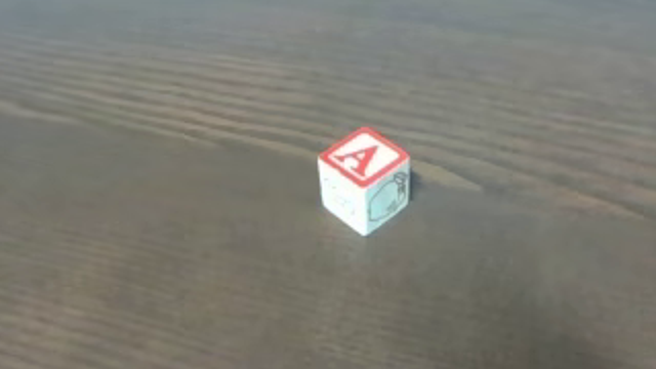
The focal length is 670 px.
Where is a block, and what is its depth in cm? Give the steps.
Location: (365, 162)
Endpoints: (333, 147), (398, 213)
Size in the image = sqrt((398 - 333)^2 + (213 - 147)^2) = 93 px
True size: about 4.2 cm
Distance = focal length * true size / size in the image = 670 * 4.2 / 93 = 30.3 cm
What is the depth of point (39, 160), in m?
0.337
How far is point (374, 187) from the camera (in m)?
0.282
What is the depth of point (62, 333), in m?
0.265
